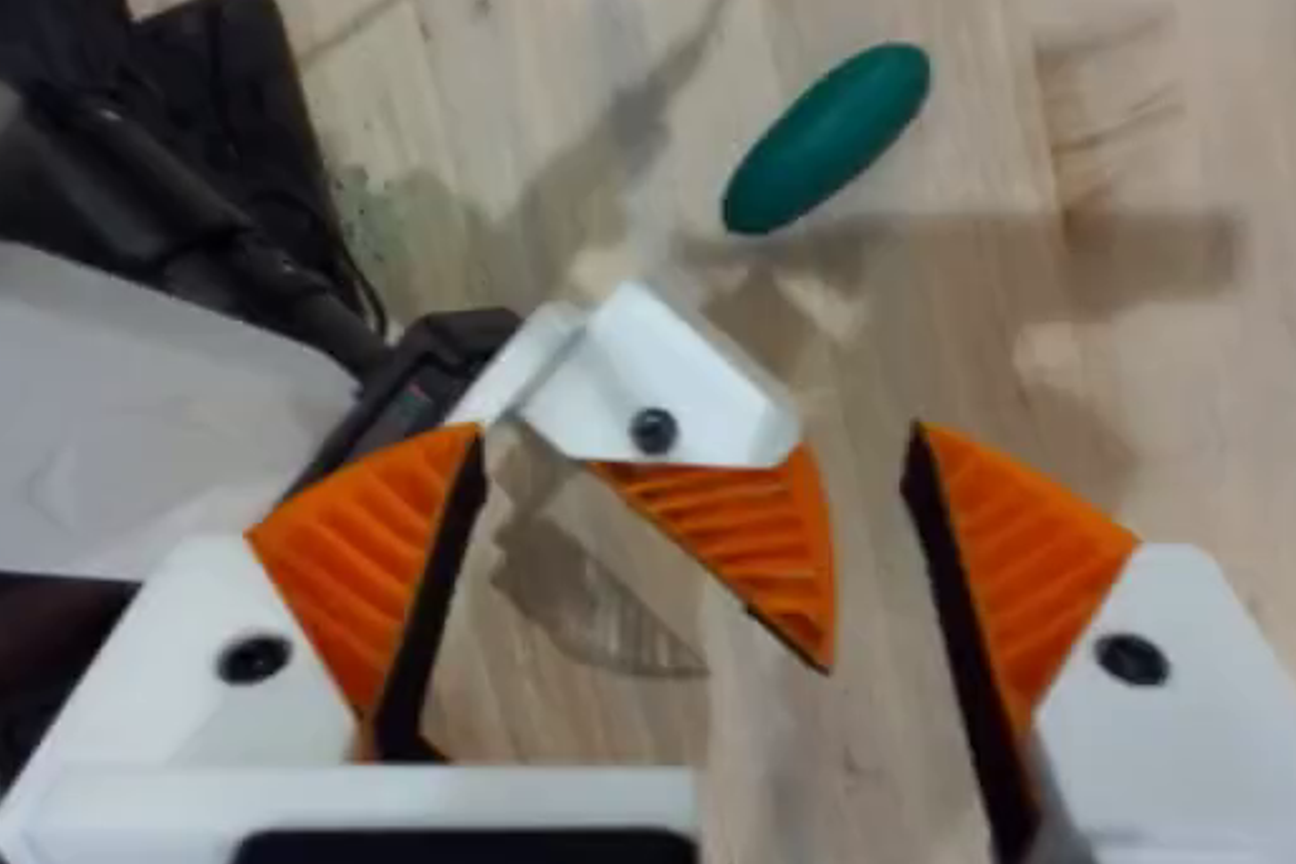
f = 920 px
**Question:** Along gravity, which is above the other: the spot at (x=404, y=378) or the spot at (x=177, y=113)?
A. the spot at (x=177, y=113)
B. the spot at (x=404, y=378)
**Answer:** B. the spot at (x=404, y=378)

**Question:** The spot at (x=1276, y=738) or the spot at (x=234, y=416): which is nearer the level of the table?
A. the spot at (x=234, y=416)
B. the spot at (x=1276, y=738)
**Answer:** A. the spot at (x=234, y=416)

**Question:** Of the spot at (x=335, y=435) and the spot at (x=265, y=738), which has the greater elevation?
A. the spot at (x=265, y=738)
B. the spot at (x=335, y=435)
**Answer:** A. the spot at (x=265, y=738)

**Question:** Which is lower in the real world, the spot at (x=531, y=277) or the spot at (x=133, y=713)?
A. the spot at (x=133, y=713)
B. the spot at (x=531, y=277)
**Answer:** B. the spot at (x=531, y=277)

